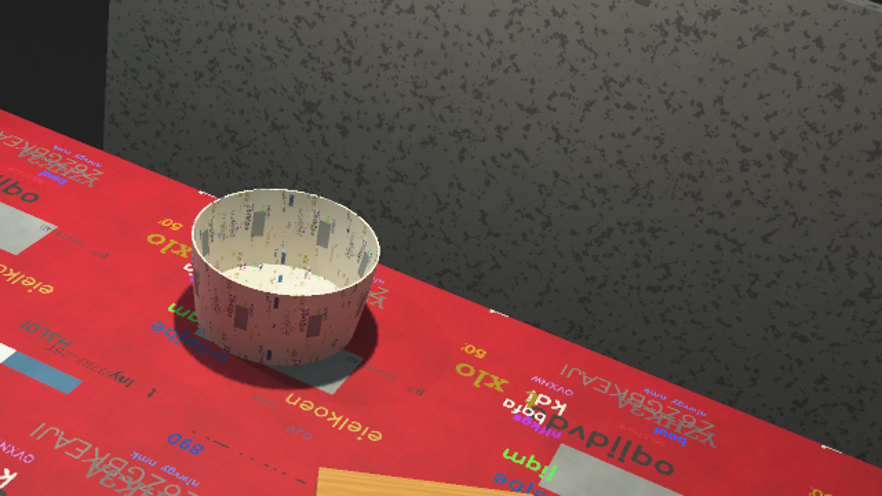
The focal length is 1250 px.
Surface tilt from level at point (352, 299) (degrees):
85 deg
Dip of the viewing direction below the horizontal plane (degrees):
33 deg
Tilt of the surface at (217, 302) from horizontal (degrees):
84 deg
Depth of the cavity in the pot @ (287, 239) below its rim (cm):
7 centimeters
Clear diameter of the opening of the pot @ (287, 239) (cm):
15 centimeters
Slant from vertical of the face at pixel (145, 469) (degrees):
90 deg
